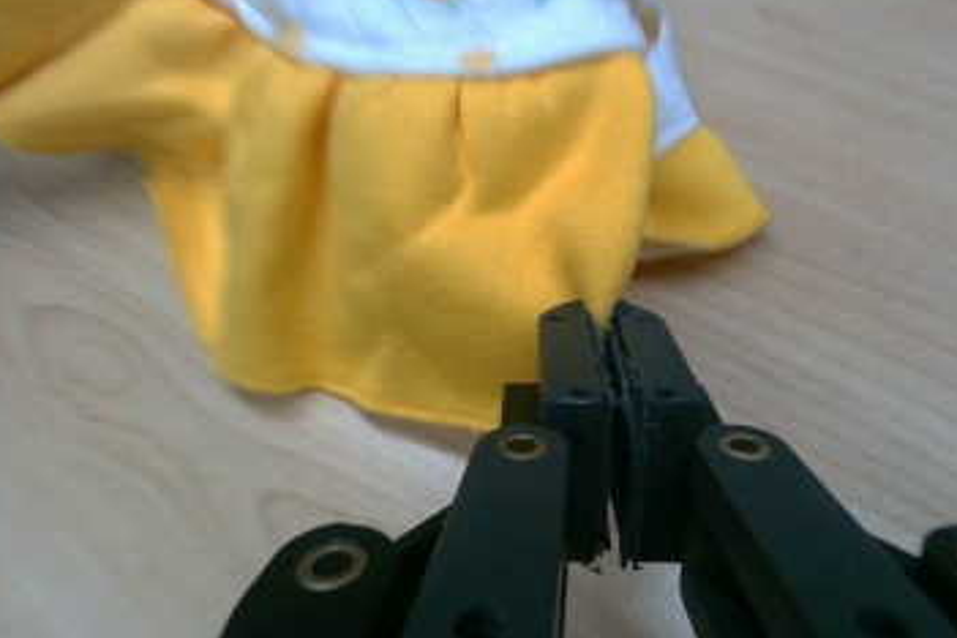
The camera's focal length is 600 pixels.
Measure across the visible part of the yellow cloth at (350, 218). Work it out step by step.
Actual size: about 7.5 cm
Edges: (326, 389), (371, 78)
Size in the image = sqrt((371 - 326)^2 + (389 - 78)^2) = 314 px
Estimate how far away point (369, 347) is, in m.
0.129
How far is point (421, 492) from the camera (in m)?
0.130
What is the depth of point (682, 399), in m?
0.075
